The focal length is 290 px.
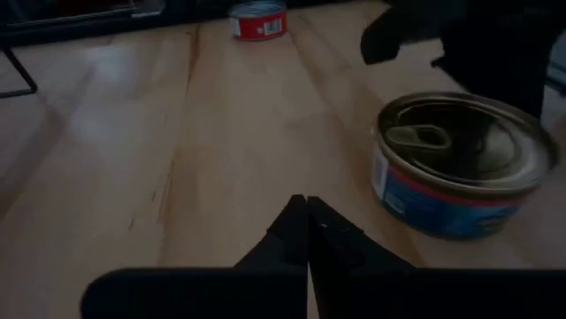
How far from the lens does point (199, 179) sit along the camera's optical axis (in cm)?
20.5

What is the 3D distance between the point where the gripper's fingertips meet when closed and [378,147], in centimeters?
6.8

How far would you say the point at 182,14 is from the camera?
49.6cm

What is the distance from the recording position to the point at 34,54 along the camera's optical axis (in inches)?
17.41

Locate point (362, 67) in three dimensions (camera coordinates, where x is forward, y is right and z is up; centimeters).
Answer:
(31.6, 8.6, 10.4)

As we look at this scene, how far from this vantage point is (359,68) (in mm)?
317

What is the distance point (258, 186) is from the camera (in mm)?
195

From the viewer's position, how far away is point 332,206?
17.7 centimetres

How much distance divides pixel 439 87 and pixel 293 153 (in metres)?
0.17

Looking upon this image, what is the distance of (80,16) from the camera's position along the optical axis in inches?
20.40

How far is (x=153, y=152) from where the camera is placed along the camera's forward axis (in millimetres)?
232

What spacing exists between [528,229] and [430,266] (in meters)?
0.06

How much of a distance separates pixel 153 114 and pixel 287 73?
14.7cm

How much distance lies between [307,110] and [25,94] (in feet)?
1.11

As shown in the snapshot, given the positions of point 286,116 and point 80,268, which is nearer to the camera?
point 80,268

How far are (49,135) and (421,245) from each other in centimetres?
32.0

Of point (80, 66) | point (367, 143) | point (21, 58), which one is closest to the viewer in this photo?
point (367, 143)

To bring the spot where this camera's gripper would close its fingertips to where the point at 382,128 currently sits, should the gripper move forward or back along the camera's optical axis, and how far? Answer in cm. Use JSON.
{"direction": "forward", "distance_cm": 4.8}

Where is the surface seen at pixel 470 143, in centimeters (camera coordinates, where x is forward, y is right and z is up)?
(15.0, 9.8, 1.0)

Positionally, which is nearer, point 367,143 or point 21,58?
point 367,143

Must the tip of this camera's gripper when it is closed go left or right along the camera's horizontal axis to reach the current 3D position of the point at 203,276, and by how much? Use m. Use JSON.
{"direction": "left", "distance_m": 0.020}

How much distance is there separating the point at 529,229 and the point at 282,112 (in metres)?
0.19

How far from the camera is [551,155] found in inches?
5.33

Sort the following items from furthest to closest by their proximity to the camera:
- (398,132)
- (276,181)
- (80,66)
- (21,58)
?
(21,58) → (80,66) → (276,181) → (398,132)

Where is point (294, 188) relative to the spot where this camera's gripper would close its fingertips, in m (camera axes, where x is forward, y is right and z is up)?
(0.081, -0.004, 0.002)

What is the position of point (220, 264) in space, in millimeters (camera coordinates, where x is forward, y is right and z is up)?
(154, -35, -55)
